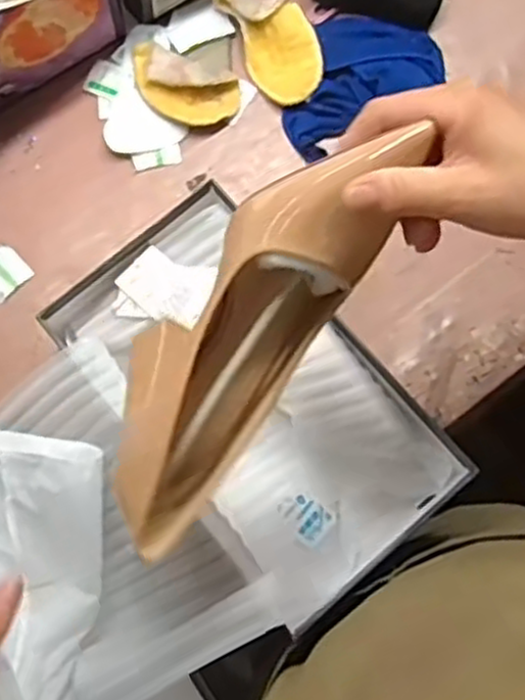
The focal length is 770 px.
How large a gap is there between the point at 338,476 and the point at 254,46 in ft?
1.301

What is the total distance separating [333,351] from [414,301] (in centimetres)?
12.2

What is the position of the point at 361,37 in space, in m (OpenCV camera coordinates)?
(0.089, -0.289, 0.696)

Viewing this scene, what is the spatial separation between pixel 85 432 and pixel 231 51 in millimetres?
392

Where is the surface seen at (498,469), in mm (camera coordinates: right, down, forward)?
(324, 161, 1109)

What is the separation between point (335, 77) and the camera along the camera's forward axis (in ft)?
2.273

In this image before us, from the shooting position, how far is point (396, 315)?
0.665m

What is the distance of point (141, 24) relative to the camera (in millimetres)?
704

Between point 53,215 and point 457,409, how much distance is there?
1.282 ft

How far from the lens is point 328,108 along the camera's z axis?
0.691 metres

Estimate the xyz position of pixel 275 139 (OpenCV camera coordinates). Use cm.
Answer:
(1.0, -19.6, 70.0)

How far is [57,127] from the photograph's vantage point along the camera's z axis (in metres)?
0.693

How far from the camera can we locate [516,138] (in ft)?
1.128

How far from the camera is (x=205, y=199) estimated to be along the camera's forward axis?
1.992 feet

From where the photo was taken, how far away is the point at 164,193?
2.242 feet

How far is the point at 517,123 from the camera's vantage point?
345mm
